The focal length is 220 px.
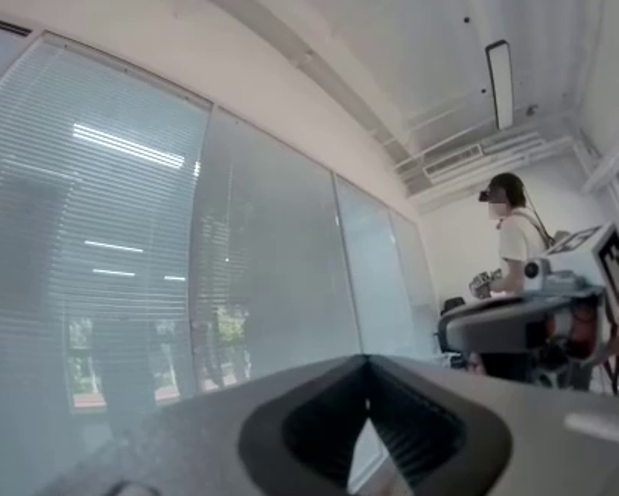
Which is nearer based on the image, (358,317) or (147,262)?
(147,262)

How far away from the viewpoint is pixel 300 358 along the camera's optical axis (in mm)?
1031

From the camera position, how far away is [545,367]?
0.333 ft

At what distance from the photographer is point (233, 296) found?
92.0 centimetres

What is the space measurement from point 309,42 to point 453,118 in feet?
6.462

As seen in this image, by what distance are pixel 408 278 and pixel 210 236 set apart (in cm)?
197.0

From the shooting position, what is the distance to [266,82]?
151.8 centimetres

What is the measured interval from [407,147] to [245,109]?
2.391 meters

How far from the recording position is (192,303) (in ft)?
2.611

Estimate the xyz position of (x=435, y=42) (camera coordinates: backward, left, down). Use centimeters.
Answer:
(-144.7, -110.1, -199.0)

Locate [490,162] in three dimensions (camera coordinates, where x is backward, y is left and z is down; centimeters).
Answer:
(-218.8, -228.2, -112.5)

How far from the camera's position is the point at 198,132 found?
1.010 metres

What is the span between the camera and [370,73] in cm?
187.7

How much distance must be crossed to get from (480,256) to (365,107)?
2.397 meters

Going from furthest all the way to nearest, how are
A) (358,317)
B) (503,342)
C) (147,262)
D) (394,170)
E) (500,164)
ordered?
(394,170) → (500,164) → (358,317) → (147,262) → (503,342)

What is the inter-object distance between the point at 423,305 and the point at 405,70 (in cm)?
259.1

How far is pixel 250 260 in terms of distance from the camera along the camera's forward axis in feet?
3.376

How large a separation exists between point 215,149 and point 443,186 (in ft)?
9.377

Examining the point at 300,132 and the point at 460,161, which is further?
the point at 460,161

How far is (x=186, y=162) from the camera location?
938 mm

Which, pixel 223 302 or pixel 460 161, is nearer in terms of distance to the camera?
pixel 223 302

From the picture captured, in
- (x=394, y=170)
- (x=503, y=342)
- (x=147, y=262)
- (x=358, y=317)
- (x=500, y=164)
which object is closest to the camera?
(x=503, y=342)

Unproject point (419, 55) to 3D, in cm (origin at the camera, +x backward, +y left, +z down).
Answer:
(-161.4, -99.2, -191.9)
